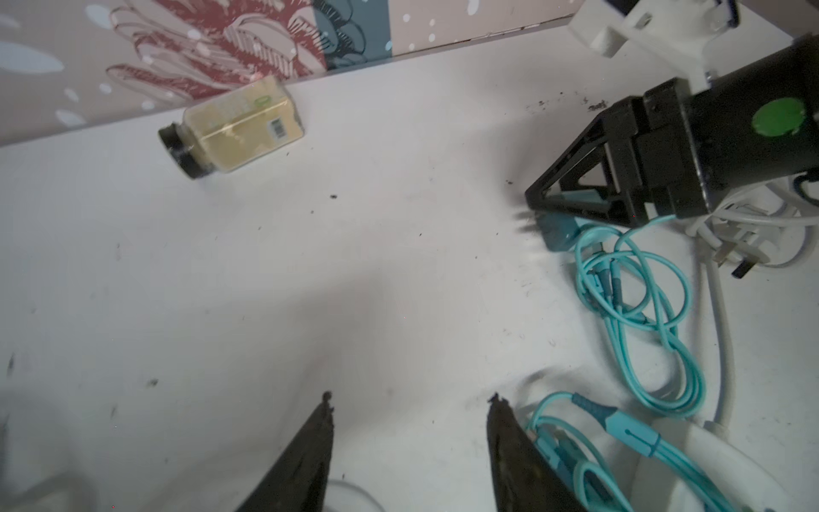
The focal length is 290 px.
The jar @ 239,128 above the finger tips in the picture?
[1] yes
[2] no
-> [1] yes
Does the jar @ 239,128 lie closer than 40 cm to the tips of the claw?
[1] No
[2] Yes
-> [2] Yes
